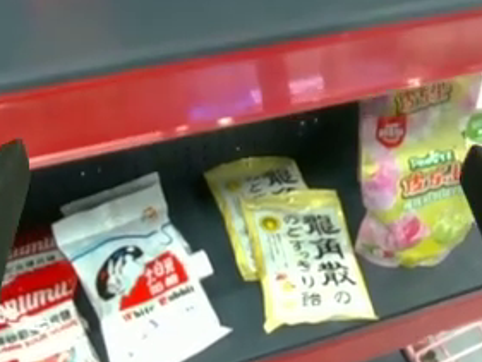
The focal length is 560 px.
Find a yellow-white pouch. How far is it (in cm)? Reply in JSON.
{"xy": [313, 278], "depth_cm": 66.7}
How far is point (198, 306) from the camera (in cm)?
64.1
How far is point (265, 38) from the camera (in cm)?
31.3
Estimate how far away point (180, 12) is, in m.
0.333
